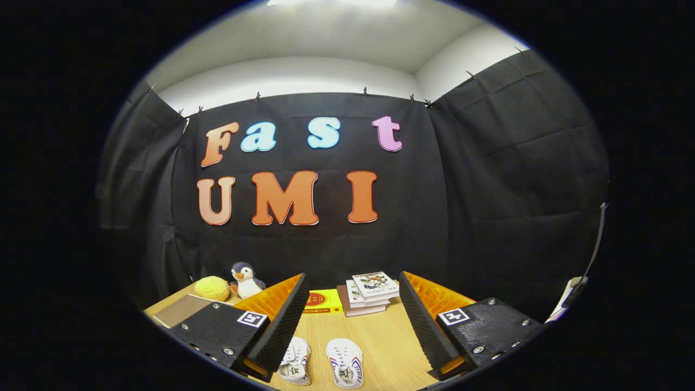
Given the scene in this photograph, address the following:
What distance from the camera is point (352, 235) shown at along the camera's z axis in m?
0.946

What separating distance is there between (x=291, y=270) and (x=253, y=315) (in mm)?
926

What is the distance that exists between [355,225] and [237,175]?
768mm

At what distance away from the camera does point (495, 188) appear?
0.719 metres

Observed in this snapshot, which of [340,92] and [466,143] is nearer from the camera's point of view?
[466,143]

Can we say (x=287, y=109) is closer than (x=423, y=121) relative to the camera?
Yes

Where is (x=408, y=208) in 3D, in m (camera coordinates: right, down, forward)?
(0.326, 0.040, 1.029)

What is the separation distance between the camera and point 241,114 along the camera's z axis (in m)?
0.926

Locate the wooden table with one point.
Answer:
(386,336)

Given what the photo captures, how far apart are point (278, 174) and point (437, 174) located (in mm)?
996

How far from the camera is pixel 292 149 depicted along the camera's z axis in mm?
950

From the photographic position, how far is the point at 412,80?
1.418m

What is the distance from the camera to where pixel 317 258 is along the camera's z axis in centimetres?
90.0

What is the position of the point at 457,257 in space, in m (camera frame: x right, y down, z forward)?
(0.648, 0.391, 0.927)

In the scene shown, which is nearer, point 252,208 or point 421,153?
point 252,208

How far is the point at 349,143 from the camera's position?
3.323ft

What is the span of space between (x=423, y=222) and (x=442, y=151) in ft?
1.939

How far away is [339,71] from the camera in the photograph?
126.0 cm
